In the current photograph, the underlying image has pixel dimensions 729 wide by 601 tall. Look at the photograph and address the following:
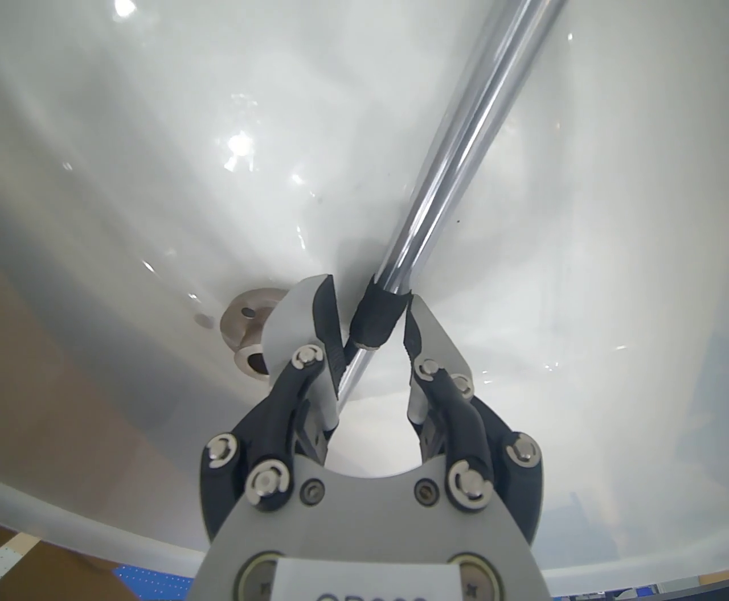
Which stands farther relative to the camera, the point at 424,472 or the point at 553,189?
the point at 553,189

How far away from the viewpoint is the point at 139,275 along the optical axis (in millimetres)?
121

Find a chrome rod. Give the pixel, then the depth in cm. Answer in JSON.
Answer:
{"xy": [456, 149], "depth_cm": 8.8}

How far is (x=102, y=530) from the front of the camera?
0.279 ft

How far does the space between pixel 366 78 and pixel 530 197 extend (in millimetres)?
70

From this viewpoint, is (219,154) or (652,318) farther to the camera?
(652,318)

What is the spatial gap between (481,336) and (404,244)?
7.3 centimetres

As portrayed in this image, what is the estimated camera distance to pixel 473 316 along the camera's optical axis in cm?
13.8

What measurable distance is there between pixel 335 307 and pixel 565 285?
10.6 centimetres

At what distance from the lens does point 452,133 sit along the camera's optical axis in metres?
0.09

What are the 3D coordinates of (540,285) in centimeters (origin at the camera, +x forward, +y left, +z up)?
(12.3, -8.3, 0.8)

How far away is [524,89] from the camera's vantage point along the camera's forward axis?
0.261 feet

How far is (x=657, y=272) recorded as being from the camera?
4.61 inches

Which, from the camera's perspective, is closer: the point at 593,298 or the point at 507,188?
the point at 507,188

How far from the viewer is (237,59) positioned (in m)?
0.08

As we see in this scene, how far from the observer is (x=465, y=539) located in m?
0.05

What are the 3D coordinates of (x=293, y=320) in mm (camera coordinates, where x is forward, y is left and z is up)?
(105, 25, -7)

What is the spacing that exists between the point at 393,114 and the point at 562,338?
0.14m
